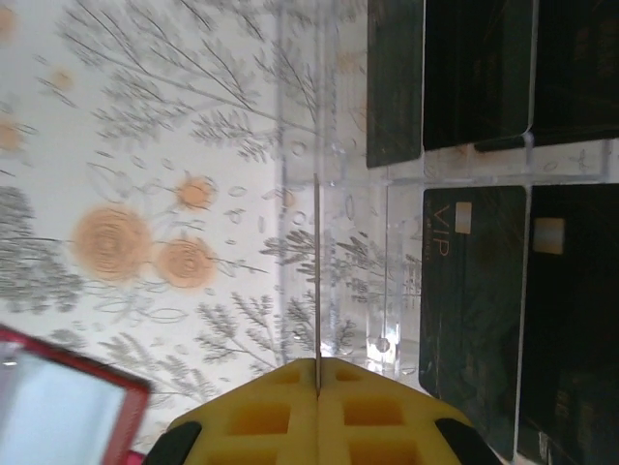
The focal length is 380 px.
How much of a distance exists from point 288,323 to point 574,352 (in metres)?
0.135

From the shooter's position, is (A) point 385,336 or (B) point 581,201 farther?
(A) point 385,336

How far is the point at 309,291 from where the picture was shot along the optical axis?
208 mm

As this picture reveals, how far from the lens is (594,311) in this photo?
10.5 cm

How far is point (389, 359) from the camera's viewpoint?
0.212m

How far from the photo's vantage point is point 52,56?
195mm

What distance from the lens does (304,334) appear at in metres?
0.210

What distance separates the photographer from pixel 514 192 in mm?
113

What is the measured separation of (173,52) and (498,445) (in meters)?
0.224

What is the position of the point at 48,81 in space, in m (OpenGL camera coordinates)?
(-0.138, 0.079, -0.196)

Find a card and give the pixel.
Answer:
[316, 276]

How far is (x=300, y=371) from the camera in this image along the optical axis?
0.270 ft

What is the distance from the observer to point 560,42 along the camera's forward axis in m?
0.109

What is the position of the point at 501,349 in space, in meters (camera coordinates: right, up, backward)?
(0.061, -0.038, -0.121)

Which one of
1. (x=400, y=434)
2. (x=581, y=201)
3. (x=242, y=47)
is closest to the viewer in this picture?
(x=400, y=434)

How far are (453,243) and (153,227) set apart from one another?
15.3 centimetres

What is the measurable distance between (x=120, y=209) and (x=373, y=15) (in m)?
0.166

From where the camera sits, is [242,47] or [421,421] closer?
[421,421]
